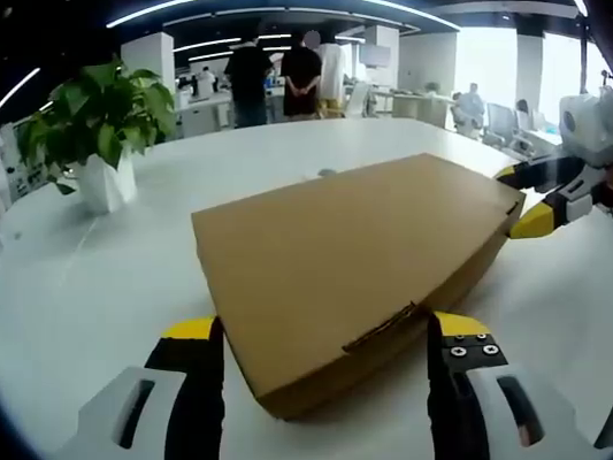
### Depth reading at the point at column 475, row 202, in cm?
Estimated at 17 centimetres.

### Tell me the distance from the viewpoint to the flat brown cardboard shoe box at pixel column 346, row 253. (in cm)
Roughly 13 centimetres.

### Let me know the depth of the point at column 510, row 70. (in cm)
259 centimetres, roughly.

### Say whether the point at column 508, row 346 is located less than 30 centimetres from the camera that shot this.
Yes

### am i right that the point at column 248, row 25 is further from camera than the point at column 181, row 97
Yes

### Tell me if the point at column 370, row 53 is nearer to the camera than 120 centimetres.
No

